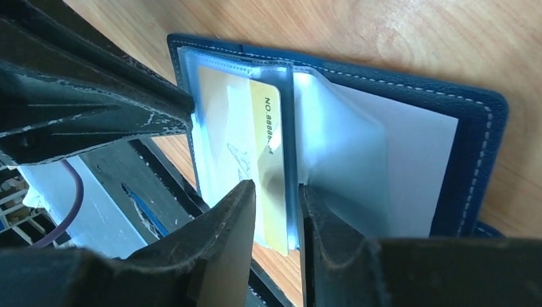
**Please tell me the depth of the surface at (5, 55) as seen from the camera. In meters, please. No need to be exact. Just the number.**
0.12

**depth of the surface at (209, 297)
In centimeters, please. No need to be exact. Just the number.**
7

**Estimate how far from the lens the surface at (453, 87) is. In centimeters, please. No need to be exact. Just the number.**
9

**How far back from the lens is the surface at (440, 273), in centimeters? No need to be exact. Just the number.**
3

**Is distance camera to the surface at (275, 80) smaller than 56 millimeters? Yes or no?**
No

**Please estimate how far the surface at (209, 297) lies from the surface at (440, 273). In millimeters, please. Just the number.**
53

